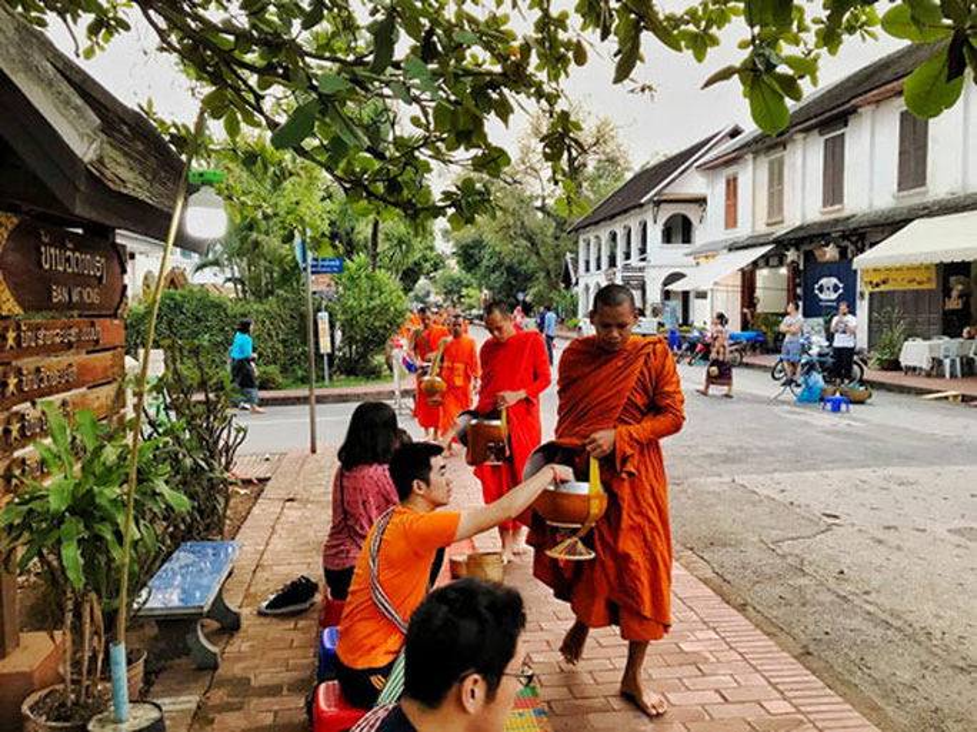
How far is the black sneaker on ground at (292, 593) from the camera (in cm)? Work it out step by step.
Edges: (261, 615), (317, 582)
Real size ≈ 37.7 cm
Apparent size = sqrt((317 - 261)^2 + (615 - 582)^2) = 65 px
Focal length ≈ 800 px
Depth = focal length * real size / apparent size = 800 * 37.7 / 65 = 464.0 cm
